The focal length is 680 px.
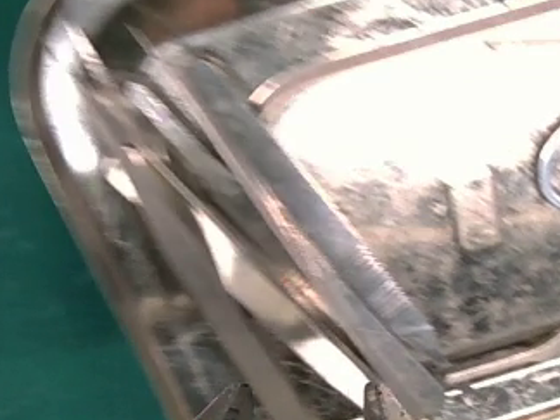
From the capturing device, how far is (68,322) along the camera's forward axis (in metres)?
0.18

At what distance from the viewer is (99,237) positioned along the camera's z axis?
169 mm

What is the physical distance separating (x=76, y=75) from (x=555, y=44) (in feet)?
0.36

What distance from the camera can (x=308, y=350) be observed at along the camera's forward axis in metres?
0.19

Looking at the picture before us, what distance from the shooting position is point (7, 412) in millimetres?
187

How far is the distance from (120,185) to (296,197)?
0.04 meters

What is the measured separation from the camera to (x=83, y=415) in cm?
18.9

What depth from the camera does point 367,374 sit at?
18.6 centimetres

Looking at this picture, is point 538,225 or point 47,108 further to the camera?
point 538,225

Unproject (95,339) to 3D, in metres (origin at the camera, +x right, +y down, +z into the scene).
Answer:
(-0.048, 0.034, 0.180)

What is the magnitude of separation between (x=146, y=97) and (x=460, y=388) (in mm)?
122

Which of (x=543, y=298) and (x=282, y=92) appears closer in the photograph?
(x=282, y=92)

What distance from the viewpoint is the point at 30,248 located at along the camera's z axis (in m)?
0.17

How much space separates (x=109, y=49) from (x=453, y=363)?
125 mm

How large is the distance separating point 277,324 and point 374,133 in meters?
0.06

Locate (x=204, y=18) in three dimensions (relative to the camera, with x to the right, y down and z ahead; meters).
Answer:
(-0.016, -0.041, 0.151)

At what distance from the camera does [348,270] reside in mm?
178

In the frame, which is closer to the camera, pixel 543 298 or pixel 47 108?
pixel 47 108

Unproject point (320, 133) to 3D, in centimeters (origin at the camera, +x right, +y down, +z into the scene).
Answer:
(1.0, -1.8, 16.2)

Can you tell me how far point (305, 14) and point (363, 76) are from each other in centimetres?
1.9

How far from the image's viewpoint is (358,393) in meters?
0.19
